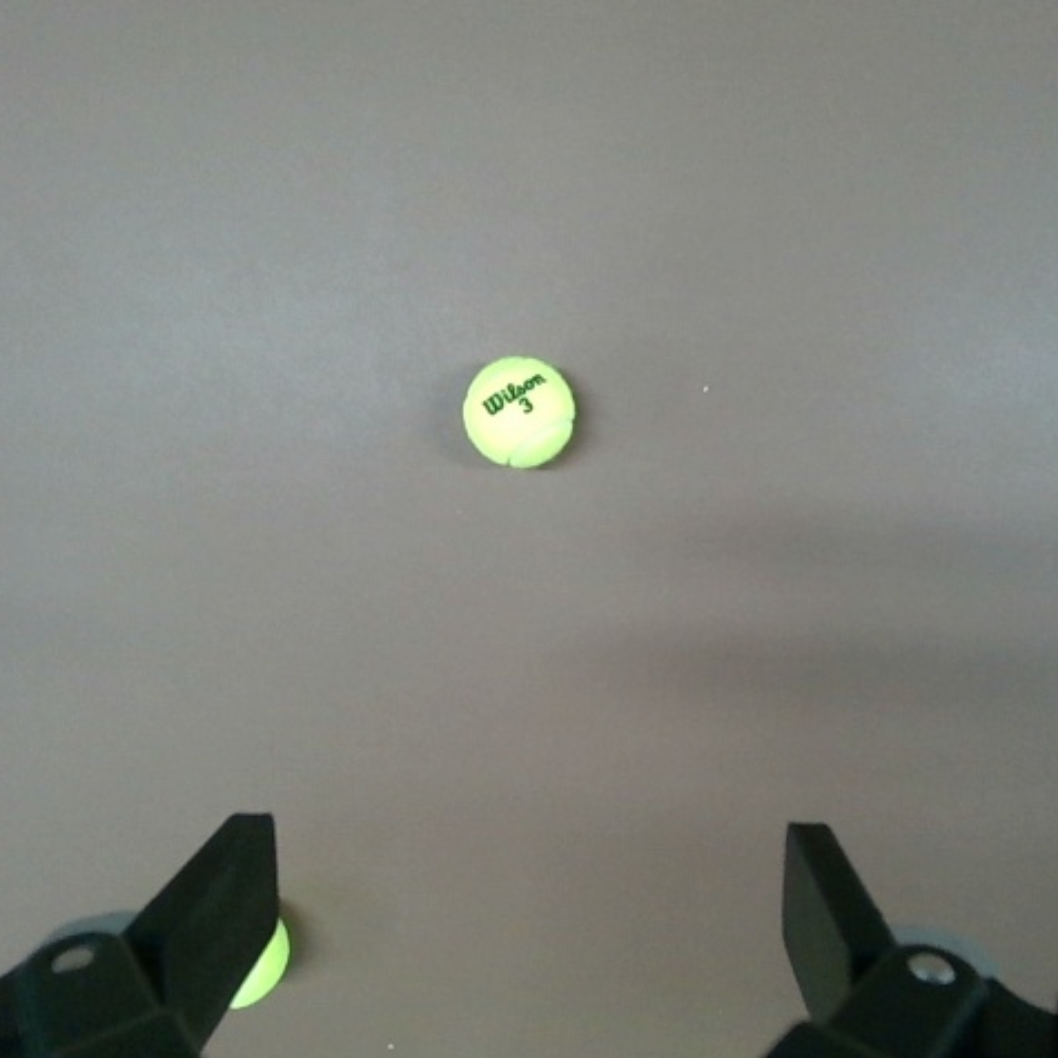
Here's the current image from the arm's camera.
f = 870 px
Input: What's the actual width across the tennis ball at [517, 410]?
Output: 6.8 cm
